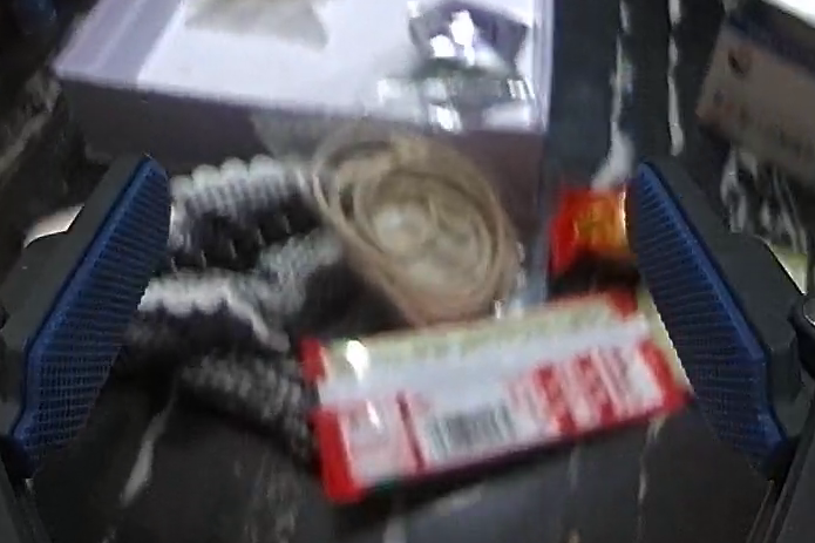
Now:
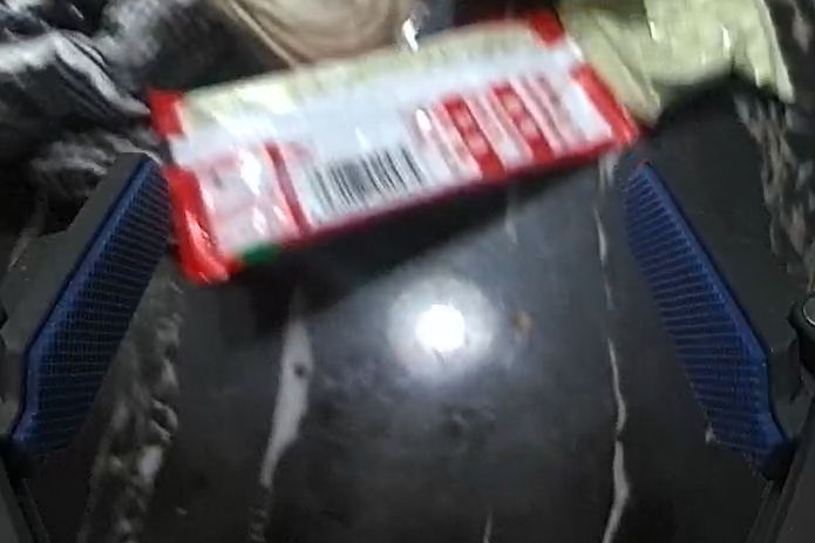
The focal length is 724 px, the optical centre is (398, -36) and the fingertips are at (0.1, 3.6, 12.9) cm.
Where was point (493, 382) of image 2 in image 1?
out of view
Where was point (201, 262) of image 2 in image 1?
[338, 485]
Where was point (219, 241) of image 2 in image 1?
[353, 471]
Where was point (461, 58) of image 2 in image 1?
[554, 330]
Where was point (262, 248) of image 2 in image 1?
[387, 479]
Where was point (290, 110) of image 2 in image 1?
[415, 367]
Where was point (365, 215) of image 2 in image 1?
[469, 460]
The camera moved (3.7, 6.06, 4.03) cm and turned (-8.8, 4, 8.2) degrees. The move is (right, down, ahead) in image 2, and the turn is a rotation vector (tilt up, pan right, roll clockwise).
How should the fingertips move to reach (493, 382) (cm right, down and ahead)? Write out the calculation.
In image 1: out of view, so can't triangulate
Depth: about 16.2 cm
Right of the camera: about 2.4 cm
Down from the camera: about 10.7 cm
From the fingertips = (right, down, depth) - fingertips = (2.4, 10.7, 16.2) - (0.1, 3.6, 12.9) = (2.3, 7.1, 3.3) cm
Is that point where the fingertips would close? no
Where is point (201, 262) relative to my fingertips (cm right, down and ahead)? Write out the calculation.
In image 1: (338, 485)
Lens distortion: too large to triangulate
Depth: about 16.1 cm
Right of the camera: about -4.8 cm
Down from the camera: about 7.3 cm
From the fingertips = (right, down, depth) - fingertips = (-4.8, 7.3, 16.1) - (0.1, 3.6, 12.9) = (-4.9, 3.7, 3.2) cm
Is that point where the fingertips would close? no
